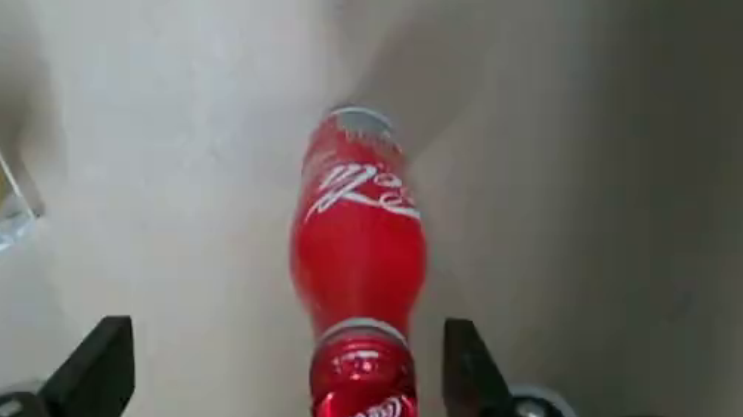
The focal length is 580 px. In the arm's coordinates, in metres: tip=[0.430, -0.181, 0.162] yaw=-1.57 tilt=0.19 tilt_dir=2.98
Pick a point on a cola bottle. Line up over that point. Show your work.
Cola bottle: at (355, 228)
Where the gripper would land: (304, 247)
Error right in the image: about 0.018 m
Error up in the image: about 0.008 m
Image right, in the arm's axes = (cos(yaw), sin(yaw)) = (cos(-1.57), sin(-1.57)) = (0.001, -1.000)
Image up, in the arm's axes = (-sin(yaw), cos(yaw)) = (1.000, 0.001)
Move = error right * image right + error up * image up = 0.018 * (0.001, -1.000) + 0.008 * (1.000, 0.001) = (0.008, -0.018) m
New position = tip + move = (0.430, -0.181) + (0.008, -0.018) = (0.438, -0.199) m
Length of the move = sqrt(0.008^2 + (-0.018)^2) = 0.01970 m
Lined up already (within 0.02 m)? 0.01970 < 0.02, so yes
